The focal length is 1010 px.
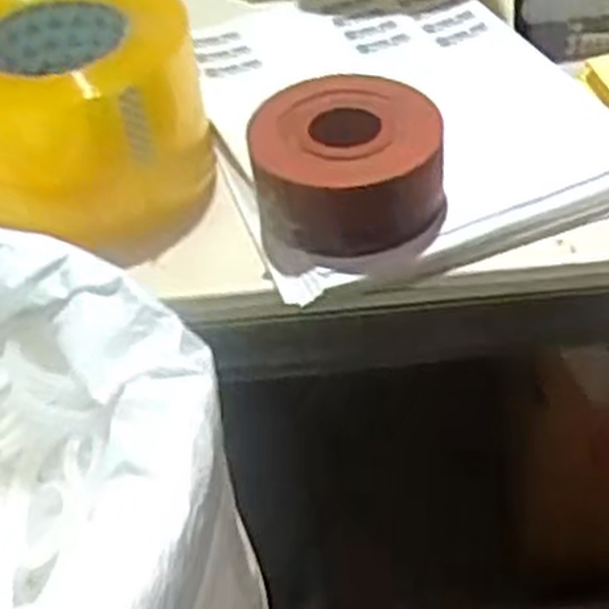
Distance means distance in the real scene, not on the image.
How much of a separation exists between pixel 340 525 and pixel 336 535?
1.3 centimetres

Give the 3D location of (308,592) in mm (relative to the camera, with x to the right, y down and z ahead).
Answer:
(5, 336, 1171)

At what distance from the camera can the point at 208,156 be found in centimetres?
59.6

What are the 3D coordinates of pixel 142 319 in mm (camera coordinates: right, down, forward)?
(-68, 6, 435)

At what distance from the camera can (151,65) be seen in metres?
0.55

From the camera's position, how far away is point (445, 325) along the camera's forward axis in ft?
1.78

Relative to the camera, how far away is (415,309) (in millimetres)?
530

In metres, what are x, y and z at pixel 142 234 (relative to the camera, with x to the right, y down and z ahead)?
(-0.088, -0.038, 0.568)

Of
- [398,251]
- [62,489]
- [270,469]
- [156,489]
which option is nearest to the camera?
[156,489]

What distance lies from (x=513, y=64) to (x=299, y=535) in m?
0.67

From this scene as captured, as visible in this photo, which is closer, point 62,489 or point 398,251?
point 62,489

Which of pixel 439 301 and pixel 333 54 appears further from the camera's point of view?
pixel 333 54

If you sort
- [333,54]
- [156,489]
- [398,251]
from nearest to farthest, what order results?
[156,489] → [398,251] → [333,54]

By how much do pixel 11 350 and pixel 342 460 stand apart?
0.70 metres

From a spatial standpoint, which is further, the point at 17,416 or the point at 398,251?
the point at 398,251

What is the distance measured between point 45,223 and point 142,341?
0.537 ft

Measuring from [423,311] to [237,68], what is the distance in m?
0.23

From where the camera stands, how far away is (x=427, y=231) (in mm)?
515

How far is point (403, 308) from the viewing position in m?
0.53

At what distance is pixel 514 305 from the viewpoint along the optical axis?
53.4 centimetres

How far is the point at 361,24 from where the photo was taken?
0.68 meters

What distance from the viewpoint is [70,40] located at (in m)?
0.60

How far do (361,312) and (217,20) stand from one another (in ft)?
0.88
